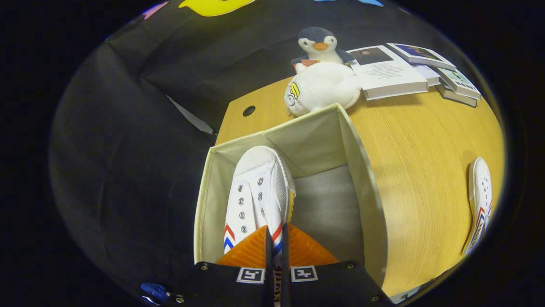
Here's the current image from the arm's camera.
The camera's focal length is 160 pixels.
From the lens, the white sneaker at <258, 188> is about 0.152 meters away.
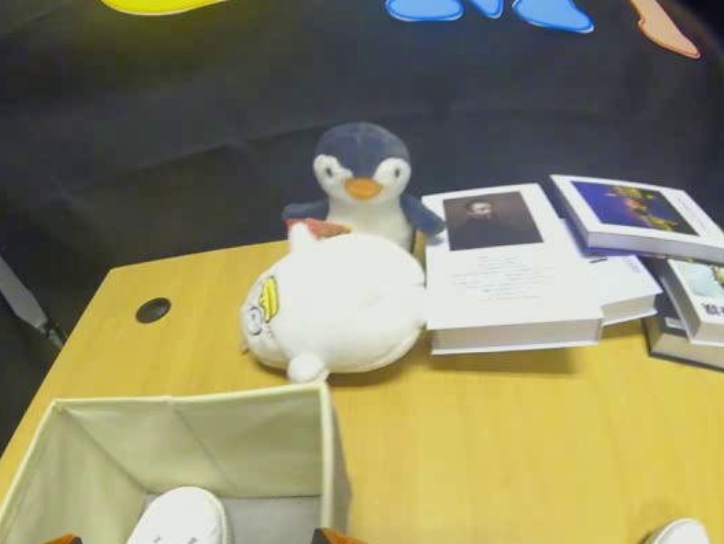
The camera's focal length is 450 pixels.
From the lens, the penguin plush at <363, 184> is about 0.468 meters away.
